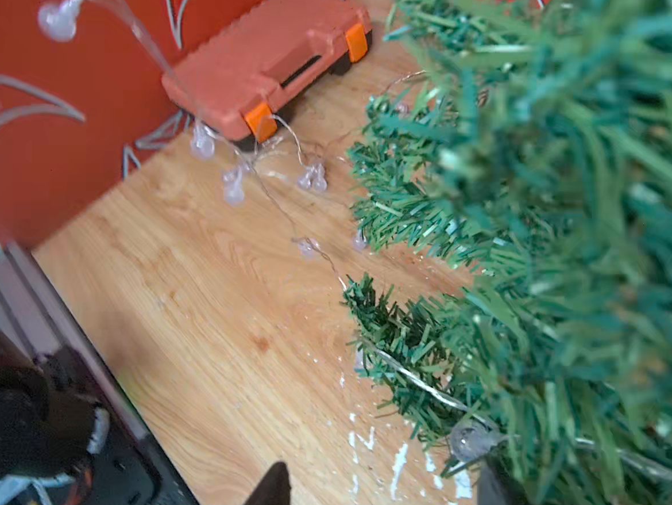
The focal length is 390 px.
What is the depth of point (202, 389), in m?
0.367
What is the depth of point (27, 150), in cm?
48.8
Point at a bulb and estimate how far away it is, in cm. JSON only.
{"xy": [56, 14], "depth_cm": 45.4}
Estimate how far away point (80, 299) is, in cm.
44.7
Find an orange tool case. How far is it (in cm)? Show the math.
Pixel: (304, 35)
Edge pixels: (199, 118), (349, 1)
Size in the image = √((349 − 199)² + (118 − 1)²) = 190 px
Physical size ≈ 27.1 cm
Depth = focal length × physical size / size in the image = 390 × 27.1 / 190 = 55.6 cm
